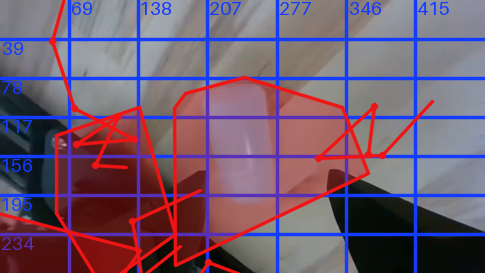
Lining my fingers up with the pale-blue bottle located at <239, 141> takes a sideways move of 1.3 cm to the left.
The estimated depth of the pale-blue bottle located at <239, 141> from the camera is 13.2 cm.
